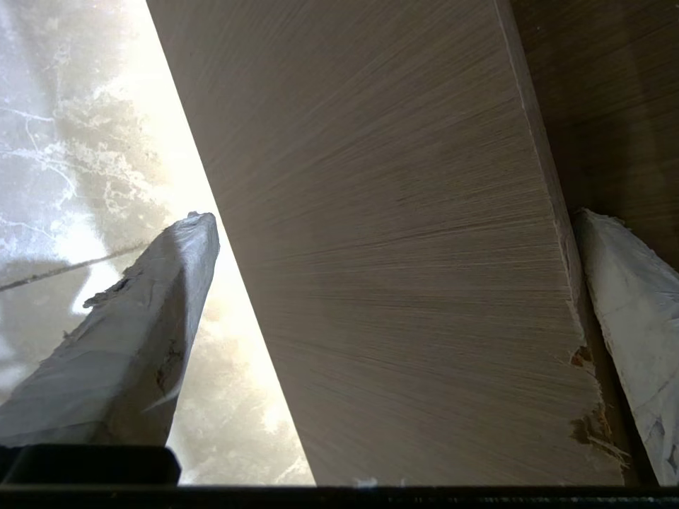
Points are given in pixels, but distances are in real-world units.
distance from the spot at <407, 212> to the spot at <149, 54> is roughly 482 mm
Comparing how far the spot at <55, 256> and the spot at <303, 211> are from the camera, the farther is the spot at <55, 256>.
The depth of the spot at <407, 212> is 141 mm.
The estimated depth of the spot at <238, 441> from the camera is 524 mm.
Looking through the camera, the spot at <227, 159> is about 260 mm away.
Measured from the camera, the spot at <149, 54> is 512 mm away.
